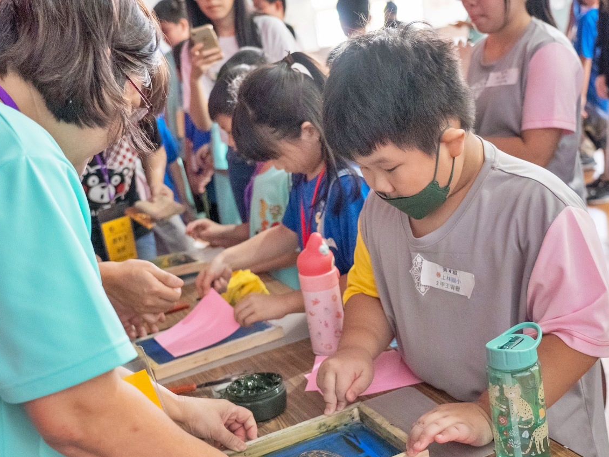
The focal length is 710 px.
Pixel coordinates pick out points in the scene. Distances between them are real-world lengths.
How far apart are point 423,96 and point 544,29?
1344mm

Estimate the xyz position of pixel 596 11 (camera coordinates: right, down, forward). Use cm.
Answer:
(212, -158, 518)

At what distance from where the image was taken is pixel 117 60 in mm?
870

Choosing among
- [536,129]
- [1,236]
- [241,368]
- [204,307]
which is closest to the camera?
[1,236]

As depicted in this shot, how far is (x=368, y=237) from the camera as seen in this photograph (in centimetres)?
144

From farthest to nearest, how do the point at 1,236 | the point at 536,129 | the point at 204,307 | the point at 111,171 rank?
the point at 111,171
the point at 536,129
the point at 204,307
the point at 1,236

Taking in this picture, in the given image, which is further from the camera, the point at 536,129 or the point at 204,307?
the point at 536,129

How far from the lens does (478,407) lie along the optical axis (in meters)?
1.10

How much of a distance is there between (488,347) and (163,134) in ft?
9.17

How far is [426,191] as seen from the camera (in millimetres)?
1204

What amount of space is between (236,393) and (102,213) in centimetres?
129

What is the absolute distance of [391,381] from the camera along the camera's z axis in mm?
1357

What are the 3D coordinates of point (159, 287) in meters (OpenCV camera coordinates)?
(-0.31, 0.12, 1.51)

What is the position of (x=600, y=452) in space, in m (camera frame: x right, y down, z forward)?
(0.53, 0.40, 1.25)

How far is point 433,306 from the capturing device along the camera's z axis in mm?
1288

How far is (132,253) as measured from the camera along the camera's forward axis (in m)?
2.46

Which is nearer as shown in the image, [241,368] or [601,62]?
[241,368]

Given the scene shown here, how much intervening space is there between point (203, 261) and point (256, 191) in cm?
31

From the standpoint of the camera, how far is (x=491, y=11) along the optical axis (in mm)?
2303

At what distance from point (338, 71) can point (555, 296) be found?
511 millimetres

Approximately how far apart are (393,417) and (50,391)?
671 mm

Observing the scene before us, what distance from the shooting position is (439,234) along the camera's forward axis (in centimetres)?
125

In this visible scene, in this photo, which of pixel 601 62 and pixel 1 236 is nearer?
pixel 1 236
